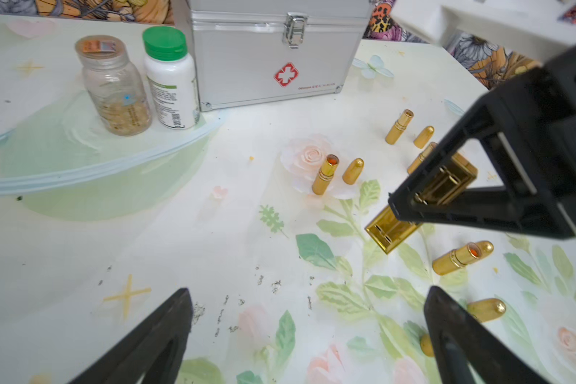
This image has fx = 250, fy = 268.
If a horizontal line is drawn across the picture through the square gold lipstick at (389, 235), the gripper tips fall below it.
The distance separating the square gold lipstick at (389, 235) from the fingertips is 9cm.
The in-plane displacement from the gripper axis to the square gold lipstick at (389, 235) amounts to 5cm to the right and 3cm down.
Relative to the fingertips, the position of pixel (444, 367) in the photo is lower.
